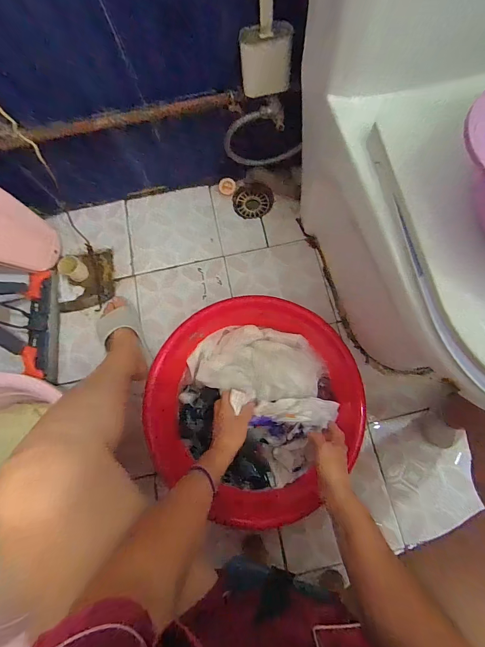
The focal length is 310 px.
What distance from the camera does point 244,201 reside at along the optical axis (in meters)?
0.888

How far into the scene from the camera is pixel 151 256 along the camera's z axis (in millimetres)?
871

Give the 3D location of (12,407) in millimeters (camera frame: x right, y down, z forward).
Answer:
(-486, 178, 703)

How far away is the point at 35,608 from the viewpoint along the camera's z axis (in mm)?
318

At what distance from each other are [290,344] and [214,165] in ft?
1.815

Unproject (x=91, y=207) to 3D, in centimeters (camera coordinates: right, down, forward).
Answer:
(-43.0, -33.2, 91.2)

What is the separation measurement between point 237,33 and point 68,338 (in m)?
0.754

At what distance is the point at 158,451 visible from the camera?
2.060ft

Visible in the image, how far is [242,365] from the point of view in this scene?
67.8cm

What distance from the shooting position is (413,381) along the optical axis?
69.4 centimetres

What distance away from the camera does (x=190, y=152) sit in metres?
0.847

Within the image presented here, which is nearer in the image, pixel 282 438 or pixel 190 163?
pixel 282 438

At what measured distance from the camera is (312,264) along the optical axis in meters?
0.789

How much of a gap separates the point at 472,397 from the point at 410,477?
1.342ft

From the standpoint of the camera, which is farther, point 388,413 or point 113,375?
point 388,413

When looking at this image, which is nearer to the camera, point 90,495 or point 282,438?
point 90,495

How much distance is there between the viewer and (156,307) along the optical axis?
32.62 inches

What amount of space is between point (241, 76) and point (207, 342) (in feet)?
1.790

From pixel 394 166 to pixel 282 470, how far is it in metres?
0.570

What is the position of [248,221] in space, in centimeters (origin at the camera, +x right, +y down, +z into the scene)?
(1.9, -28.7, 86.9)

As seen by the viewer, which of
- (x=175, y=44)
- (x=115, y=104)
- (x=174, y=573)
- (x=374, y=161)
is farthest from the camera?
(x=115, y=104)

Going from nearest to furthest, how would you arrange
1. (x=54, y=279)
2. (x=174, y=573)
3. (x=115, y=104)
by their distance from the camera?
(x=174, y=573) → (x=115, y=104) → (x=54, y=279)

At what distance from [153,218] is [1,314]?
0.462 metres
